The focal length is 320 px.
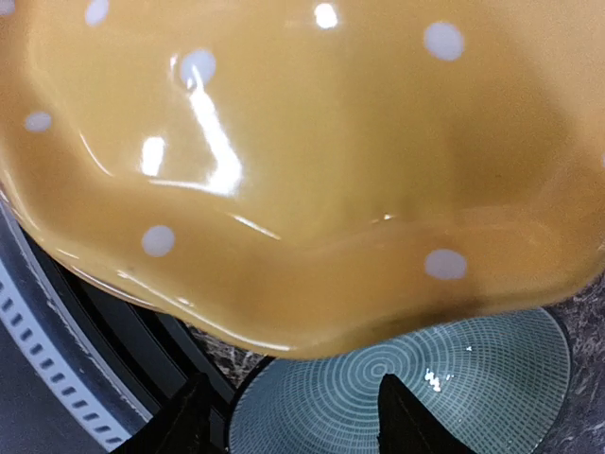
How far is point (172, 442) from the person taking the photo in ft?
0.21

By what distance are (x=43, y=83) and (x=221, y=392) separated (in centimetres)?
14.2

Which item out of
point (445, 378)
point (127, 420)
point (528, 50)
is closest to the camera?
point (528, 50)

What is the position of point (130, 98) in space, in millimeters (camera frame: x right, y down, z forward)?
(-33, -26, 57)

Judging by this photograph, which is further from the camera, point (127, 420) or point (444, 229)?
point (127, 420)

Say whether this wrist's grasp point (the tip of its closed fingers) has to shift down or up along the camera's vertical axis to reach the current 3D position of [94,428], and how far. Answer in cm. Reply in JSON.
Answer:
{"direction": "down", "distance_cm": 8.0}

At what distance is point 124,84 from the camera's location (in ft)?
0.19

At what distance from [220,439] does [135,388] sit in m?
0.05

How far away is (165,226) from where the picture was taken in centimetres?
5.5

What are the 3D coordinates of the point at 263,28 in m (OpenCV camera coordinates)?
(-0.006, -0.037, 0.052)

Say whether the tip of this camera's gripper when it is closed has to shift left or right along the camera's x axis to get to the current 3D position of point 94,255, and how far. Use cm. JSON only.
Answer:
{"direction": "left", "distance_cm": 3.6}

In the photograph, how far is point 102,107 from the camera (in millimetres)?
58

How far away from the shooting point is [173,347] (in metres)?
0.13

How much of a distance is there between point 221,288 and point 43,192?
4.4 centimetres

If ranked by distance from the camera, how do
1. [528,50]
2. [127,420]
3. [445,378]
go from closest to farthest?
[528,50] < [445,378] < [127,420]

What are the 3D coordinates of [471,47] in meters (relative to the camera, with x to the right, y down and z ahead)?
(0.033, -0.033, 0.047)

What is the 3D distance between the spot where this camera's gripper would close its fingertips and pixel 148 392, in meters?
0.10

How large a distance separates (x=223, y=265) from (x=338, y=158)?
26 millimetres

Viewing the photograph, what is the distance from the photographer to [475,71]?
4.8 cm

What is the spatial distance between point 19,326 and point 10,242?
0.183 ft

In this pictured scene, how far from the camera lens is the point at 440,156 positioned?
0.05 meters

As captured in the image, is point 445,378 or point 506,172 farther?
point 445,378

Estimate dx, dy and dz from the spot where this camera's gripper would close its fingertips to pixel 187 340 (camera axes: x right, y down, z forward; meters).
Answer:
(-0.047, -0.002, 0.039)

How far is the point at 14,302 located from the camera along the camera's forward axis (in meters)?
0.14

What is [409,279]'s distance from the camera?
1.83 inches

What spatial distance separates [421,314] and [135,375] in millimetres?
152

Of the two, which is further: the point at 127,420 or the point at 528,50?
the point at 127,420
